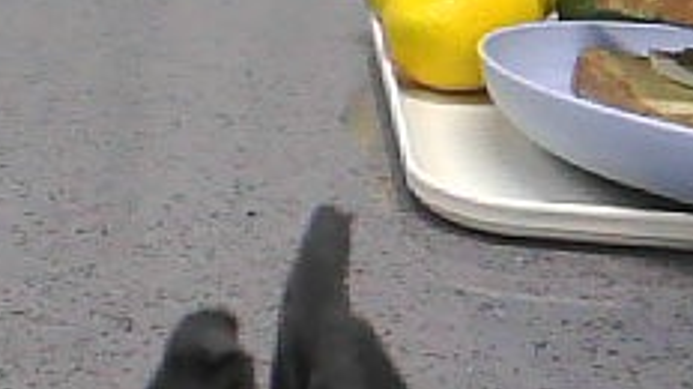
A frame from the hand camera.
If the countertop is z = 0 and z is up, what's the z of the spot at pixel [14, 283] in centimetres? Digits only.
0.0
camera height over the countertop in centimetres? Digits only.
17.3
